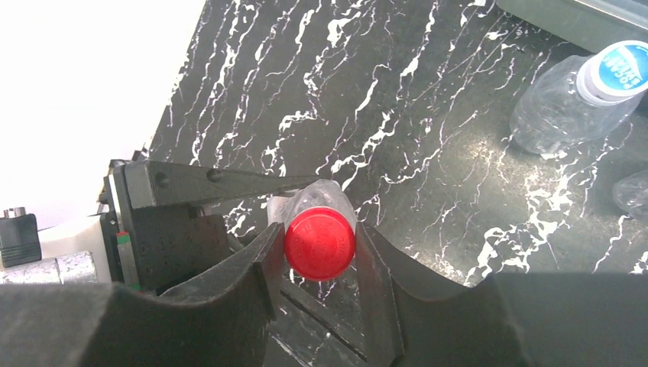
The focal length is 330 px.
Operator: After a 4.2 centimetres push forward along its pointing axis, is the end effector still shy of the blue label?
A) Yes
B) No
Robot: A
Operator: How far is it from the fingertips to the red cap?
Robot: 0.8 centimetres
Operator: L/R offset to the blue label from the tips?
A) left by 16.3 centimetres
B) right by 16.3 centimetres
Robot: B
